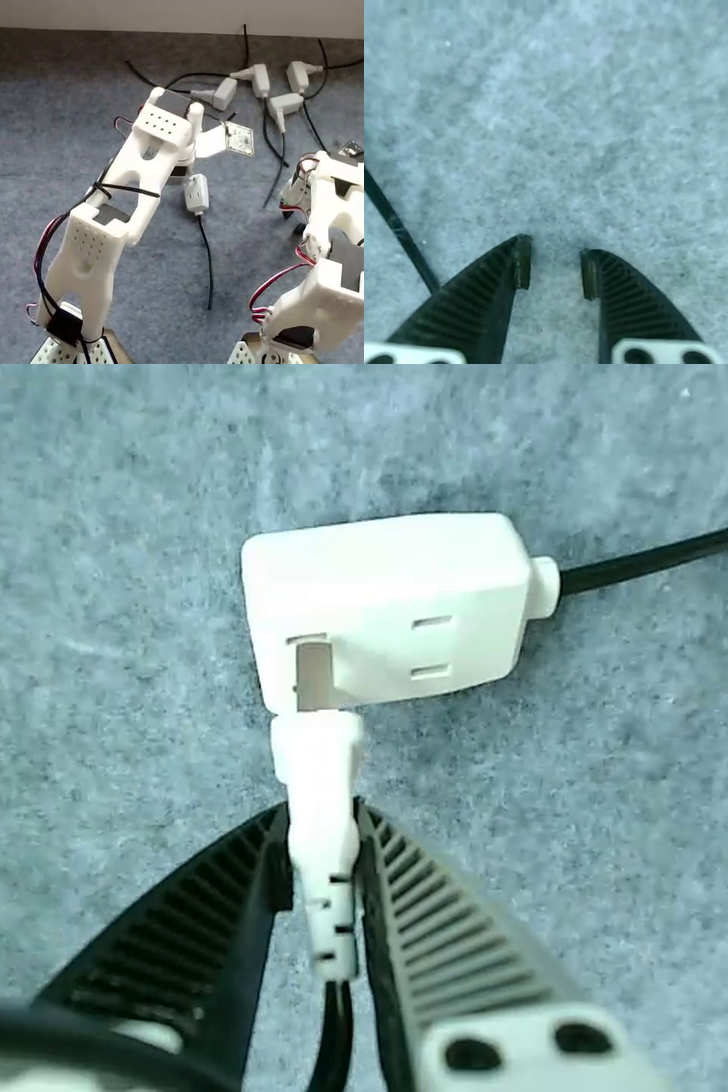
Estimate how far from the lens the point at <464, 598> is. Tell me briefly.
4.7 in from the camera.
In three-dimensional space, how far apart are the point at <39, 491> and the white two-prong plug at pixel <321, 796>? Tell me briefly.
Somewhere around 3.1 in.
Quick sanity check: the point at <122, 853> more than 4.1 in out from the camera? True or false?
True
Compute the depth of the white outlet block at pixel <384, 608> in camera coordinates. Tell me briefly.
The white outlet block at pixel <384, 608> sits about 4.7 in away.
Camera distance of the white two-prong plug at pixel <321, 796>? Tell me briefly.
Roughly 4.7 in.
